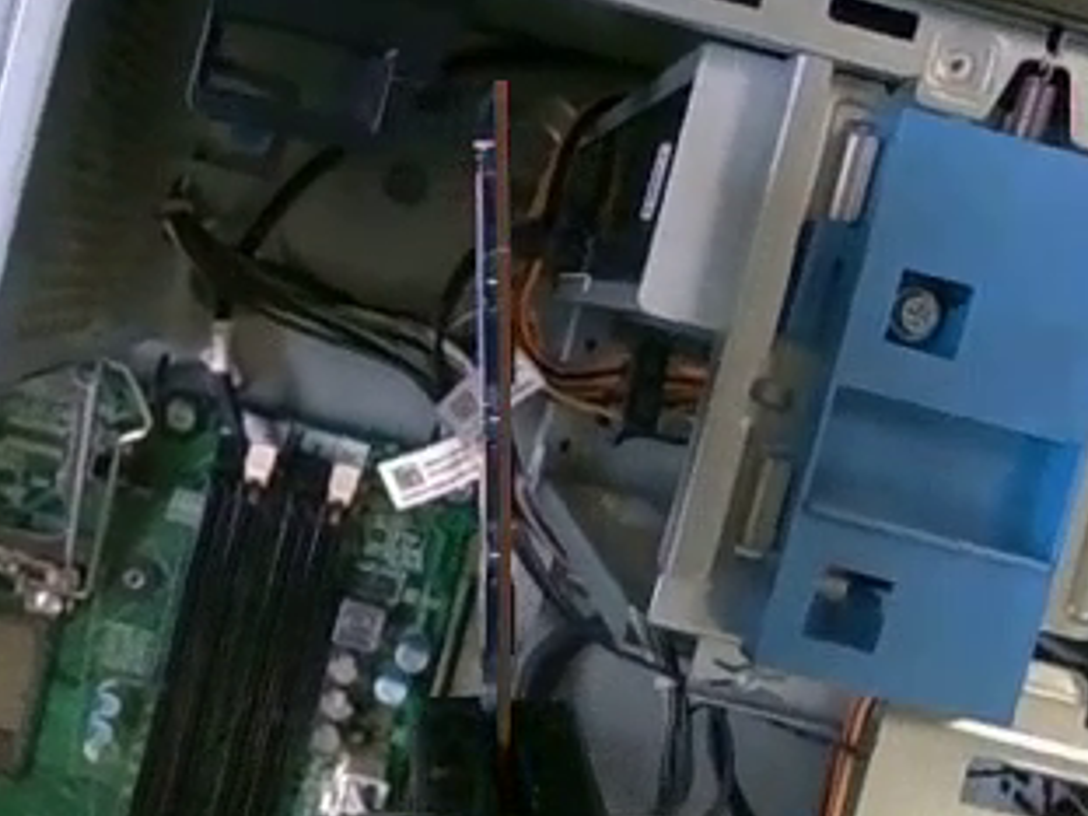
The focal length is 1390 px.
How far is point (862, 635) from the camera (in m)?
0.197
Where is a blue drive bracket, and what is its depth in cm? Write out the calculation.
Position in the image: (963, 313)
Edges: (856, 692), (1008, 138)
Size in the image = √((1008 - 856)² + (692 - 138)²) = 574 px
Actual size ≈ 8.1 cm
Depth = focal length · actual size / size in the image = 1390 · 8.1 / 574 = 19.6 cm
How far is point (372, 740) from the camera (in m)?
0.349
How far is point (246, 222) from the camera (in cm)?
35.2
